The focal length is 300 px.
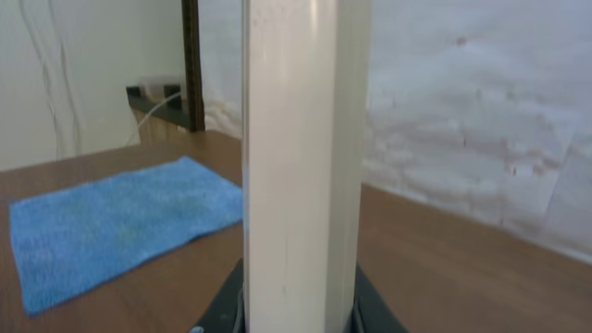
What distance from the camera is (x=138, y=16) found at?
1443mm

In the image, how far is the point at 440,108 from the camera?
443mm

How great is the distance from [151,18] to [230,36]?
0.980m

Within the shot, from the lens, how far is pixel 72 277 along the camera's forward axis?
1.095ft

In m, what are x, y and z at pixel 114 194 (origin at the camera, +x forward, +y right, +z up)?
(0.515, -0.308, -0.045)

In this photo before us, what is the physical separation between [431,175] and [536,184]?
0.430 ft

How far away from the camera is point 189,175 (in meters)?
0.590

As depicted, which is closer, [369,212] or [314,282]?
[314,282]

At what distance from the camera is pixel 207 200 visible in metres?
0.498

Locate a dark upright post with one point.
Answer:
(191, 55)

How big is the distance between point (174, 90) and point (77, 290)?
1116 millimetres

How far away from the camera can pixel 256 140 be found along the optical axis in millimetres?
61

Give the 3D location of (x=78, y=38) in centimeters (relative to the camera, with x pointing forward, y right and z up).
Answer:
(132.2, -95.2, 57.2)

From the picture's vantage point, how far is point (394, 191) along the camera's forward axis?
1.734 ft

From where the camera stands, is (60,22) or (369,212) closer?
(369,212)

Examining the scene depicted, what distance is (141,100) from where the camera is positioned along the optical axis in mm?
1375

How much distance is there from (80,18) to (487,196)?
1.645 meters

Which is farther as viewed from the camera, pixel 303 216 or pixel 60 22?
pixel 60 22
